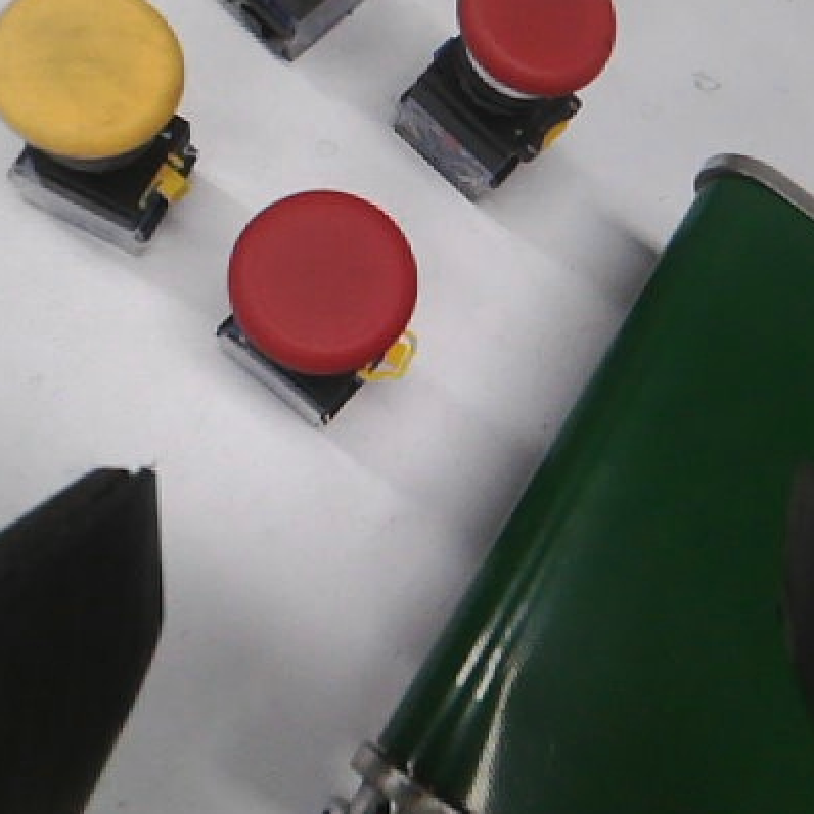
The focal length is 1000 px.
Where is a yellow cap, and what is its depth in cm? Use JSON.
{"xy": [80, 56], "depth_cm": 20.0}
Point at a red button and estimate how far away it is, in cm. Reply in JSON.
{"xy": [322, 264], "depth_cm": 20.1}
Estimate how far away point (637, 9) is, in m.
0.33
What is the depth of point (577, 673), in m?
0.20
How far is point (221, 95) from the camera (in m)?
0.28
